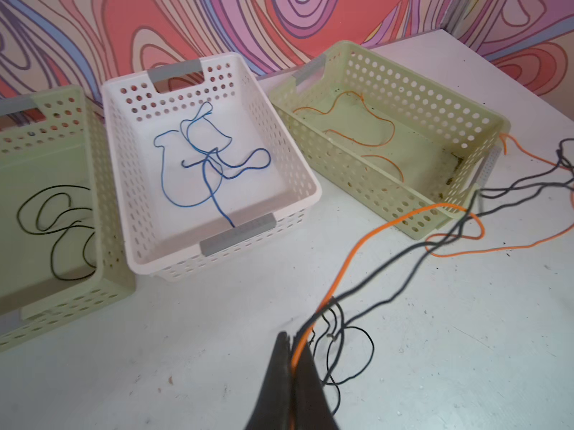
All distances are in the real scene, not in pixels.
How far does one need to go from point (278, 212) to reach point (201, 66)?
0.28 meters

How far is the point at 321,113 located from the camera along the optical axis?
1.472 ft

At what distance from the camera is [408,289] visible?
0.31 m

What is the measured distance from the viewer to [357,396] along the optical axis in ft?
0.84

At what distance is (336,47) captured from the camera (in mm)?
409

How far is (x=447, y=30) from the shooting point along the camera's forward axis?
2.177 ft

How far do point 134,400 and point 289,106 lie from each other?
40.3 centimetres

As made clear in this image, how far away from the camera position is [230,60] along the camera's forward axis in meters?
0.39

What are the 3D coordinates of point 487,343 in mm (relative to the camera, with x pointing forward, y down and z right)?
(285, 142, 238)

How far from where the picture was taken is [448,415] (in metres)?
0.25

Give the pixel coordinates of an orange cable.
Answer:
(341, 273)

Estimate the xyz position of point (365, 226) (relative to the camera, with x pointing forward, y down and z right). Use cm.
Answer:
(34.8, 1.5, 11.4)

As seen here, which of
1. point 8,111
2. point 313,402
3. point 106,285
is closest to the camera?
point 313,402

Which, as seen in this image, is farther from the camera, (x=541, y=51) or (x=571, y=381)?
(x=541, y=51)

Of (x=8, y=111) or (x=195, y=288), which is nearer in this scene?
(x=195, y=288)

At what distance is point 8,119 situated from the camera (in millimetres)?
335

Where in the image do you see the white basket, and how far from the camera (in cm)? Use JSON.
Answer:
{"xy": [300, 208], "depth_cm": 26.3}

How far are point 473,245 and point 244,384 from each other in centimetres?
34.6

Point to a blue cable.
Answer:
[203,164]

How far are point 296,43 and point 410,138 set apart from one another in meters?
0.31
